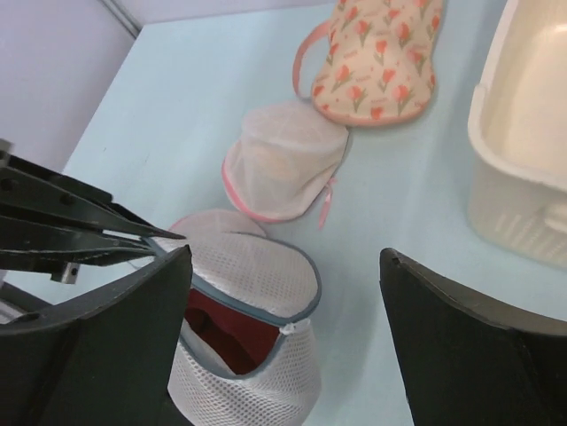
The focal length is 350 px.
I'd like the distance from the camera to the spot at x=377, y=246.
45.5cm
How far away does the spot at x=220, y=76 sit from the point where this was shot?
69.9cm
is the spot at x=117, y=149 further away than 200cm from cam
No
